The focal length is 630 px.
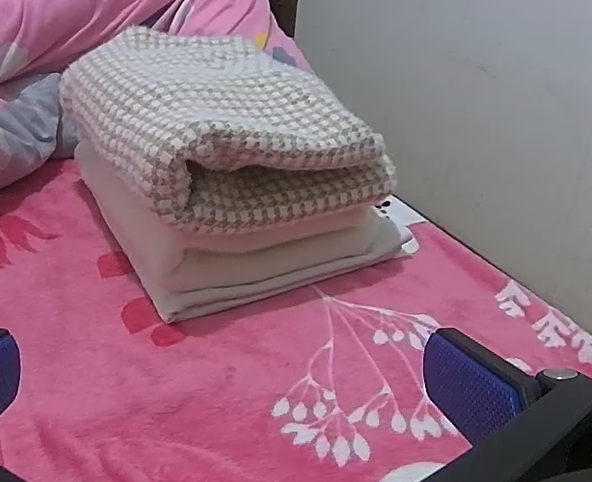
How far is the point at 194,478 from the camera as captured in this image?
0.369 meters

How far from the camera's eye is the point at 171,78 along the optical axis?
53.6 cm

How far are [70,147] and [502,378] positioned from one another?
0.736 metres

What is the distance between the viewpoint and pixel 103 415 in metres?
0.404

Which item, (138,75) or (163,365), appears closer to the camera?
(163,365)

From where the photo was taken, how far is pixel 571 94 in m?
1.273

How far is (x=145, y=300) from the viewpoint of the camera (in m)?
0.541

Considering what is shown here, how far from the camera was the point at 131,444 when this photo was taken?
386 millimetres

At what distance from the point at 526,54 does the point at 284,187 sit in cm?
106.9

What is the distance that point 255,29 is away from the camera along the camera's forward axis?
0.849m

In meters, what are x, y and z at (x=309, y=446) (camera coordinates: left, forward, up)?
(-0.011, 0.403, -0.135)

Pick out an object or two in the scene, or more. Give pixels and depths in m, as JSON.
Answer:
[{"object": "folded checked beige-and-white garment", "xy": [220, 128], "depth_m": 0.451}, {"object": "pink flowered bed", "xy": [143, 350], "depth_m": 0.478}, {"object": "folded cream garment", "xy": [254, 255], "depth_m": 0.547}]

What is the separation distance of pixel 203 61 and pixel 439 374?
54.9 cm

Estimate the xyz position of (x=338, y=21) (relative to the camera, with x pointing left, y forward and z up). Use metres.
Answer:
(-0.149, 1.980, 0.708)

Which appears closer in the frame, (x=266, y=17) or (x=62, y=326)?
(x=62, y=326)

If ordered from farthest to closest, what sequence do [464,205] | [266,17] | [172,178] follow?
[464,205]
[266,17]
[172,178]

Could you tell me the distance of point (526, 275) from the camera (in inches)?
58.66

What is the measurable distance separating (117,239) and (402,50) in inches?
52.81
